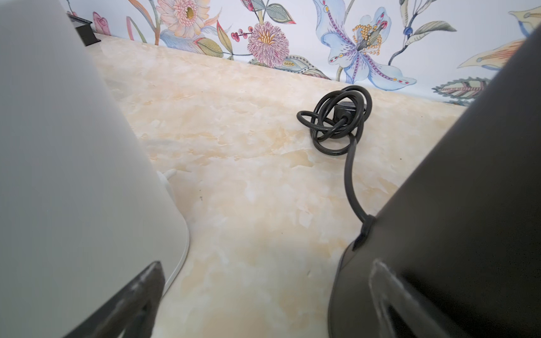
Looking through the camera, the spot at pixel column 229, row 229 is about 21.5 cm away.
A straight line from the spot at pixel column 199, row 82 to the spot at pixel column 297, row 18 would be 21.5 cm long.
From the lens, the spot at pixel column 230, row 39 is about 44.5 cm away.
